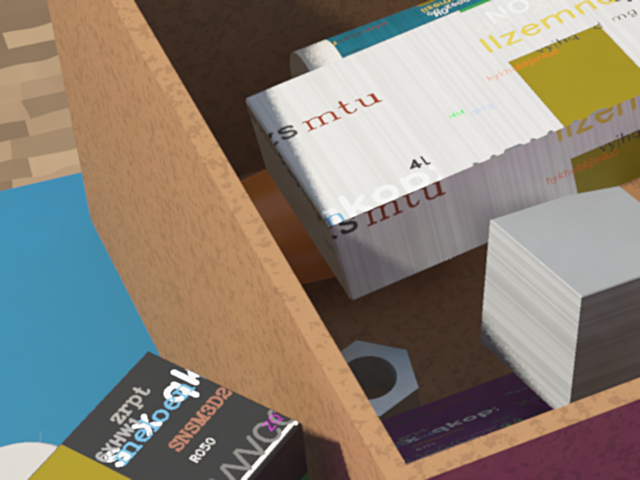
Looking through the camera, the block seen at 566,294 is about 32.2 in away.
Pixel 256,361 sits 32.7 in from the camera.
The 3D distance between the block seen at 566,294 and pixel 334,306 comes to 9.7 in.
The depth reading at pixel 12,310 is 42.0 in.
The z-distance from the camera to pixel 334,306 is 41.3 in.
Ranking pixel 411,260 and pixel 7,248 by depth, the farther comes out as pixel 7,248.
